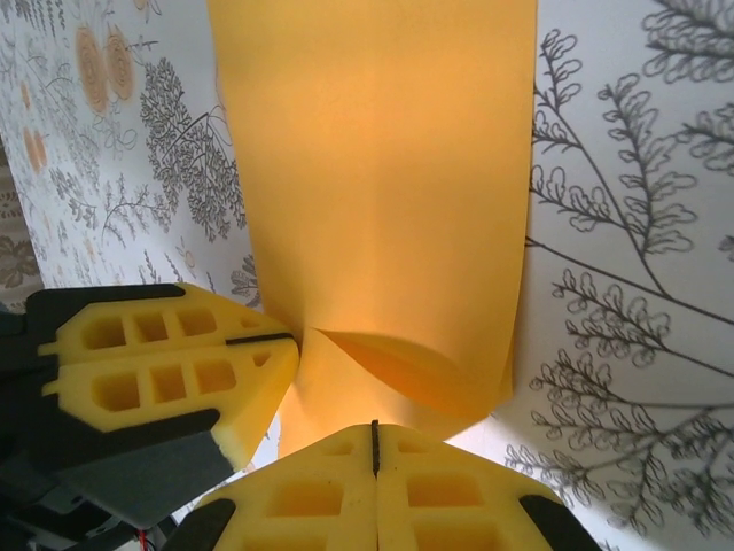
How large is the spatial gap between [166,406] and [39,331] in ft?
0.123

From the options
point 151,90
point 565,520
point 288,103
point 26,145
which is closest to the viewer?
point 565,520

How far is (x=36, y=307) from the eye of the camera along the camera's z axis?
0.115m

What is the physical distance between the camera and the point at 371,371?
120 millimetres

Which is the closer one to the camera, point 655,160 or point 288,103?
point 655,160

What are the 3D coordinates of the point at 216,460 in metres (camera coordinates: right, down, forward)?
(-0.042, 0.050, 0.120)

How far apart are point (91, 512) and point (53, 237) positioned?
367 mm

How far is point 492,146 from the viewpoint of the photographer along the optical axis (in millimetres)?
81

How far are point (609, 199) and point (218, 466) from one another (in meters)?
0.116

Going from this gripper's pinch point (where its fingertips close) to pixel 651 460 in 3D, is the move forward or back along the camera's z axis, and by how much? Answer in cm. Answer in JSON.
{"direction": "back", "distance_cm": 1.8}

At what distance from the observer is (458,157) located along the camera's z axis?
0.284ft

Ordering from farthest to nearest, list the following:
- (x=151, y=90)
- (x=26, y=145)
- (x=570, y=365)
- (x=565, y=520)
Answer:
1. (x=26, y=145)
2. (x=151, y=90)
3. (x=570, y=365)
4. (x=565, y=520)

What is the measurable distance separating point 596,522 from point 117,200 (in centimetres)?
25.7

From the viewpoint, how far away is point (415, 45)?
0.087 m

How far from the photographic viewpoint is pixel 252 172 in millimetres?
138

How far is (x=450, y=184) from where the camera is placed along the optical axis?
0.293ft

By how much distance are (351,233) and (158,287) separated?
0.210 feet

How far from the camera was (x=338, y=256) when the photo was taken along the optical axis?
11.8cm

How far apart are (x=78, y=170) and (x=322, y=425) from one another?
0.253 metres

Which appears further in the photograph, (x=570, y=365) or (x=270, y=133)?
(x=270, y=133)

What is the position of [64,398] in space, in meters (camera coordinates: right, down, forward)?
(-0.069, 0.028, 0.100)

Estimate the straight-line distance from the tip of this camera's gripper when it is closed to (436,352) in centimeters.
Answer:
2.4

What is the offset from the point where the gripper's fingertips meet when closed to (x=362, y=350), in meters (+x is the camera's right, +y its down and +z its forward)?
(-0.003, -0.015, 0.028)

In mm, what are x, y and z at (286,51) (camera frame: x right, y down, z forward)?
(-22, -57, 114)

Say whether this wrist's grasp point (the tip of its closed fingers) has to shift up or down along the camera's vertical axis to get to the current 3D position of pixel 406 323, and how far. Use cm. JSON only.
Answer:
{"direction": "up", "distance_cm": 2.4}

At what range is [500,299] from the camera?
8.7 cm
